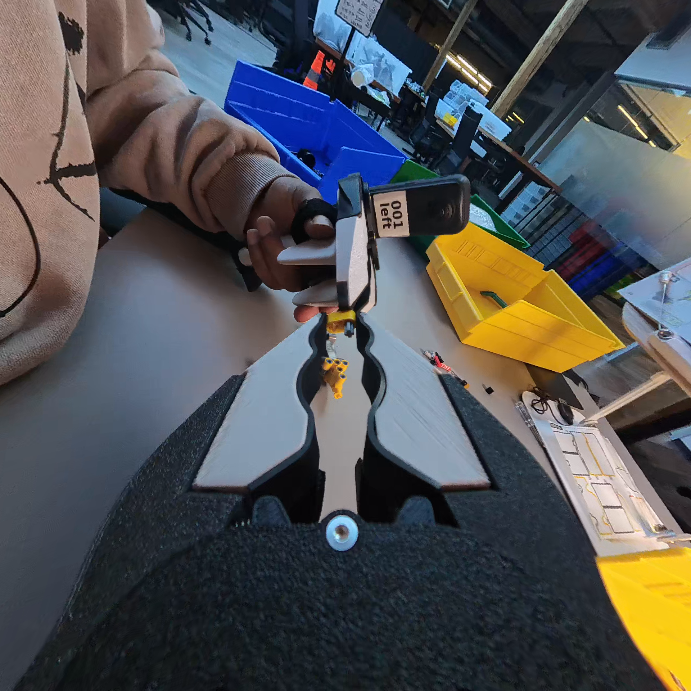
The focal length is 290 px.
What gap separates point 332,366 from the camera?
0.251 metres

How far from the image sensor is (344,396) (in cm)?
26.4

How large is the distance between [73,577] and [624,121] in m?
6.714

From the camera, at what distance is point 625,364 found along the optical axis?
133.39 inches

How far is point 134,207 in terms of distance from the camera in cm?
29.7

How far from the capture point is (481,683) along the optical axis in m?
0.037

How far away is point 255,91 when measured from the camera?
0.469 m

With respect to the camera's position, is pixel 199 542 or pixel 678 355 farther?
pixel 678 355

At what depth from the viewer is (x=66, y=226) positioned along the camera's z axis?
0.170 metres

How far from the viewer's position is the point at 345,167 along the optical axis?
0.442 metres

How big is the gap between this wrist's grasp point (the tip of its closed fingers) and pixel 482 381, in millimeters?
313

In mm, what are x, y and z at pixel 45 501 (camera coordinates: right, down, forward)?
(-141, 74, 137)

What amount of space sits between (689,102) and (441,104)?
3017 mm

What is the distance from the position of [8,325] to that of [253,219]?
18.0 cm

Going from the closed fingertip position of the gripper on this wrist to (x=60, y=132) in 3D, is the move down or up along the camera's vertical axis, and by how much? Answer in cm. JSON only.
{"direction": "up", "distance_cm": 9.9}

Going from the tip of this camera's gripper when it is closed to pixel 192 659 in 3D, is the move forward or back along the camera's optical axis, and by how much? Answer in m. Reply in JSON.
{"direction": "back", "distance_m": 0.114}

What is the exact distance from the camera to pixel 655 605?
234mm

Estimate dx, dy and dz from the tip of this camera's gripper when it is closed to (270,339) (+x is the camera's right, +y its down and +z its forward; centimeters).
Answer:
(-6.8, 0.9, 11.2)

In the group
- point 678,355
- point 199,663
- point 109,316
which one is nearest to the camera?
point 199,663

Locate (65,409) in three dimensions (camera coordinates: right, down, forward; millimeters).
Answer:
(-156, 35, 162)

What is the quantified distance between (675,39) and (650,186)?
5.991 feet

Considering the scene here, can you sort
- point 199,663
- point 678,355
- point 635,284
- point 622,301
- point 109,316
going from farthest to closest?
point 622,301 > point 635,284 > point 678,355 > point 109,316 > point 199,663

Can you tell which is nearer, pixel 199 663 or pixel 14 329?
pixel 199 663

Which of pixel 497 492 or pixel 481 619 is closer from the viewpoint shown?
pixel 481 619

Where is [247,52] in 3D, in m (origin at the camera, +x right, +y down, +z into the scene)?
(-1.301, -3.876, 3.833)

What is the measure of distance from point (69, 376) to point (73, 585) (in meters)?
0.108

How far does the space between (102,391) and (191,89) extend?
327.4 centimetres
